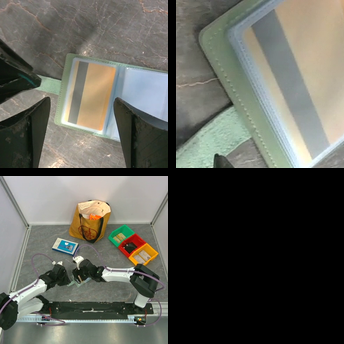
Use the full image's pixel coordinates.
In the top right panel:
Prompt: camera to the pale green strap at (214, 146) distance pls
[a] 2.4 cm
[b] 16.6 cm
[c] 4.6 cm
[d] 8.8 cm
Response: b

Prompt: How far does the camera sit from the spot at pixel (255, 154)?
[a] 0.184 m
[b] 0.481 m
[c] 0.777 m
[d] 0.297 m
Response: a

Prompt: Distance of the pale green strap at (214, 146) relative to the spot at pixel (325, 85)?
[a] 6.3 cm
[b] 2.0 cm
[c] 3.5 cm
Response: a

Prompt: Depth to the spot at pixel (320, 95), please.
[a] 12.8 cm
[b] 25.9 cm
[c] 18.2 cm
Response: c

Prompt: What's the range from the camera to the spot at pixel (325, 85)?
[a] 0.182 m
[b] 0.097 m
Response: a

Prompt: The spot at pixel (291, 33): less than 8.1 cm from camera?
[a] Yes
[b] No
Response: b

